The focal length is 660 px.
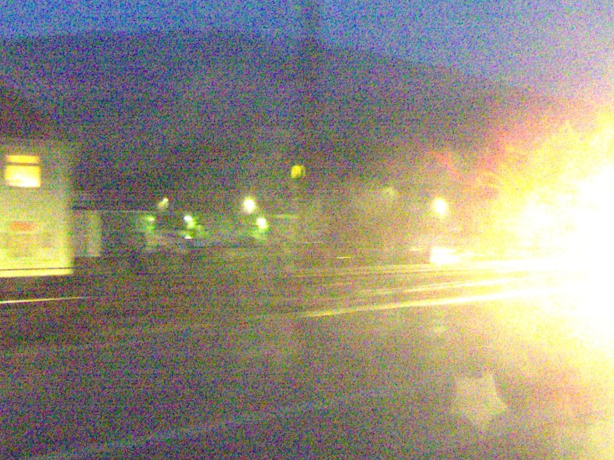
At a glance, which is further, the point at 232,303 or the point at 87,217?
the point at 87,217

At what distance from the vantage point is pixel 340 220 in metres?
57.0

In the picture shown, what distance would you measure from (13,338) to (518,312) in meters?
8.13

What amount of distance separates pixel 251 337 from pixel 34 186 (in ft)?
97.3

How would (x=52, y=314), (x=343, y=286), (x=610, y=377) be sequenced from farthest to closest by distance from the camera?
(x=343, y=286) > (x=52, y=314) > (x=610, y=377)

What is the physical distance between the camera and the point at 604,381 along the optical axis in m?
6.82

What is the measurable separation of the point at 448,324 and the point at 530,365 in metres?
2.54

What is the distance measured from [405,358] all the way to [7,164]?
31.5 m

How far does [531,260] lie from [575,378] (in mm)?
12314

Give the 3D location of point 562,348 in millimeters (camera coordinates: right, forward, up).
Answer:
(3074, 8611, -1391)

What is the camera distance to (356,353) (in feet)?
25.4

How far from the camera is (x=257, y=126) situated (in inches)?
922

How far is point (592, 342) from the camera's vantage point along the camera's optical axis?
30.3ft

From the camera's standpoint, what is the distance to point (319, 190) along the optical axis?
21709 mm

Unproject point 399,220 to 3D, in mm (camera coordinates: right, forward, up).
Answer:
(9795, 74355, 982)

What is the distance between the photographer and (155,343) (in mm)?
8029

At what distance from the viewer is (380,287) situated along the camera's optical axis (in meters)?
15.1

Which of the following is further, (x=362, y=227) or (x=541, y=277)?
(x=362, y=227)

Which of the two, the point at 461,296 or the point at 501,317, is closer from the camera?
the point at 501,317

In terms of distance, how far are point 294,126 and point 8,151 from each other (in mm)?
19673

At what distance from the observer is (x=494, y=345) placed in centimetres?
819

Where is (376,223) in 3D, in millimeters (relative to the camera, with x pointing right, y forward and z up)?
(6997, 70677, 582)

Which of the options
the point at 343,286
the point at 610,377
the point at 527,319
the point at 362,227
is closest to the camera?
the point at 610,377
